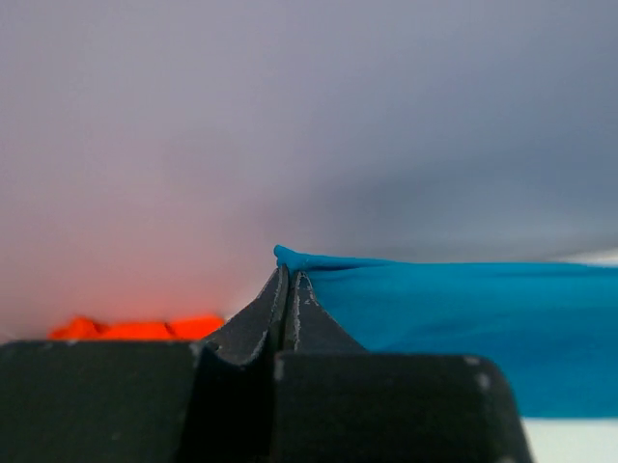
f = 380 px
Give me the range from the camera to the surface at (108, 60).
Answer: 17.5 cm
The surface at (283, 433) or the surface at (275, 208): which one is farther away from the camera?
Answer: the surface at (275, 208)
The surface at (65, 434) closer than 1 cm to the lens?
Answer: nope
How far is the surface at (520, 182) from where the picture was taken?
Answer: 30.2 cm
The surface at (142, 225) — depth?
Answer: 27.0 cm
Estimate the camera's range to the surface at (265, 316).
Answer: 9.5 cm
